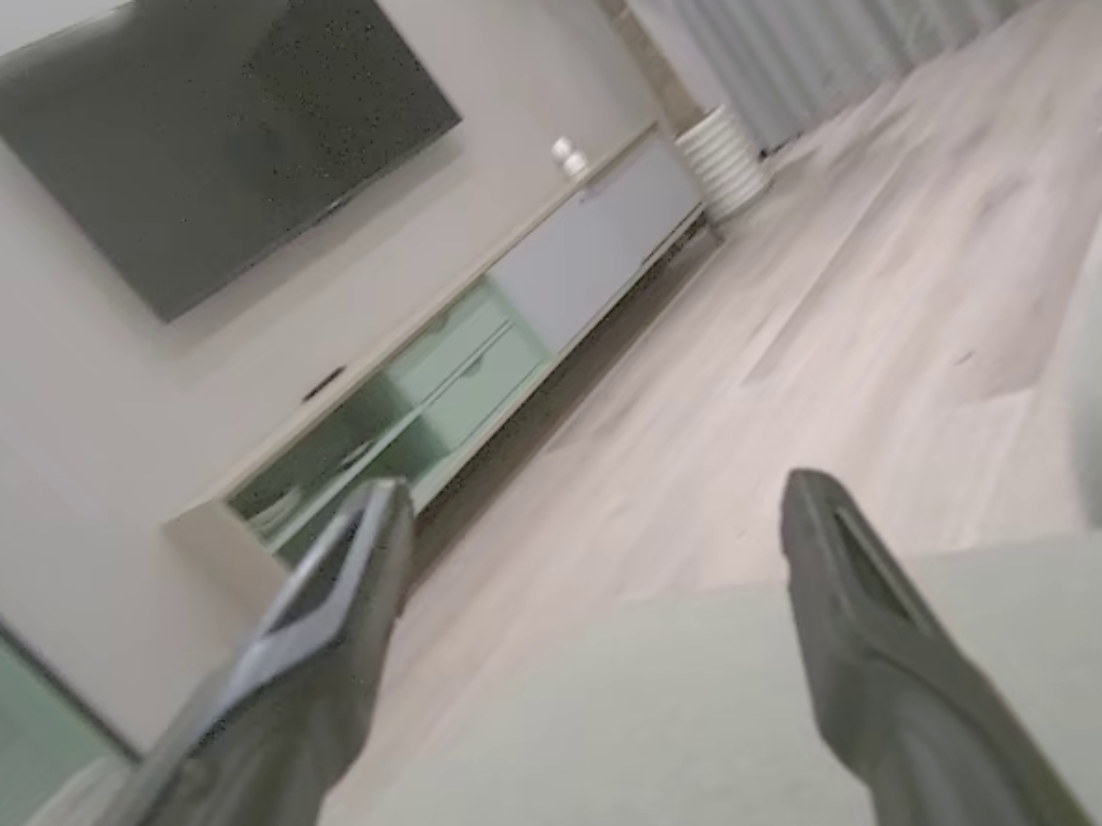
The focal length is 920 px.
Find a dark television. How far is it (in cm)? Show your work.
Location: (207, 112)
Endpoints: (138, 1), (299, 231)
Size in the image = sqrt((299 - 138)^2 + (231 - 1)^2) = 281 px
Physical size: about 71.0 cm
Distance = focal length * physical size / size in the image = 920 * 71.0 / 281 = 232.5 cm
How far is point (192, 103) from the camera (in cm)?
242.2
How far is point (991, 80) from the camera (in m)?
2.774
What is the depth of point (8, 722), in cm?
257.3
